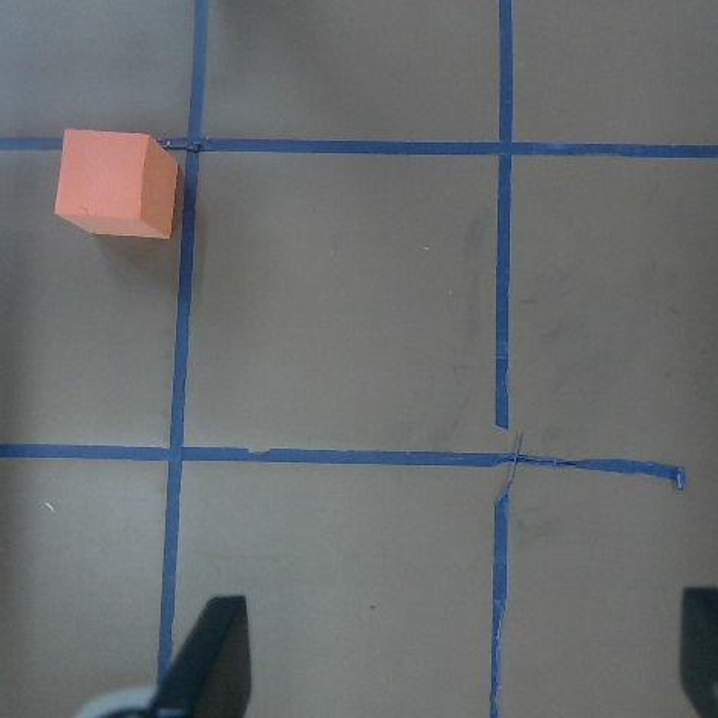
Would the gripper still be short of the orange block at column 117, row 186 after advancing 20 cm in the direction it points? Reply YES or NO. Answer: YES
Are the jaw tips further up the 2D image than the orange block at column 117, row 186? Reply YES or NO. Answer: NO
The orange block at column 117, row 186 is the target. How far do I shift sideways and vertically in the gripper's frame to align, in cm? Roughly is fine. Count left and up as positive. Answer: [22, 14]
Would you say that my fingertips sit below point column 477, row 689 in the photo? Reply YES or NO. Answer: NO
